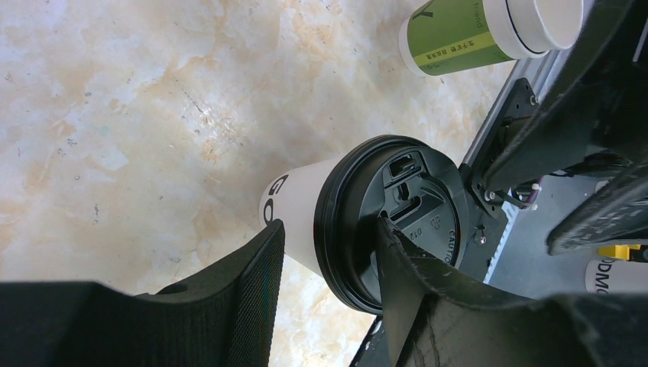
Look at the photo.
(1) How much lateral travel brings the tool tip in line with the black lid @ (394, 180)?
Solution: 29 mm to the right
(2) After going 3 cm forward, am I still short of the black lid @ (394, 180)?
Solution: No
